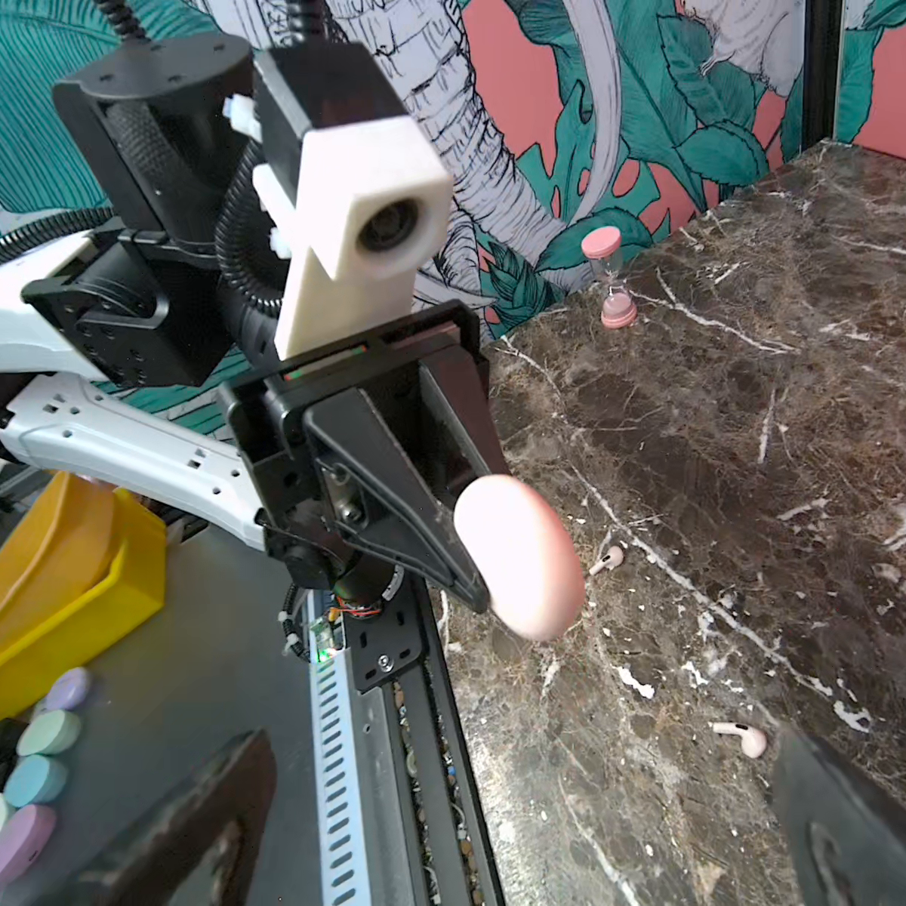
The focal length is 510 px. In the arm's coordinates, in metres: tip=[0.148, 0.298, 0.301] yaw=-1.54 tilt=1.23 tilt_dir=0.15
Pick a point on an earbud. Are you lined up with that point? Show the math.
Earbud: pixel (754, 741)
Spot straight below the gripper: (678, 899)
Offset right in the image ≈ 0.064 m
Offset up in the image ≈ 0.071 m
Image right, in the arm's axes = (cos(yaw), sin(yaw)) = (cos(-1.54), sin(-1.54)) = (0.031, -1.000)
Image up, in the arm's axes = (-sin(yaw), cos(yaw)) = (1.000, 0.031)
Move = offset right × image right + offset up × image up = 0.064 × (0.031, -1.000) + 0.071 × (1.000, 0.031) = (0.073, -0.062) m
Target = tip + move = (0.148, 0.298) + (0.073, -0.062) = (0.221, 0.236) m
Length of the move = √(0.073² + (-0.062)²) = 0.096 m
Lined up (within 0.02 m)? 0.096 ≥ 0.02, so no
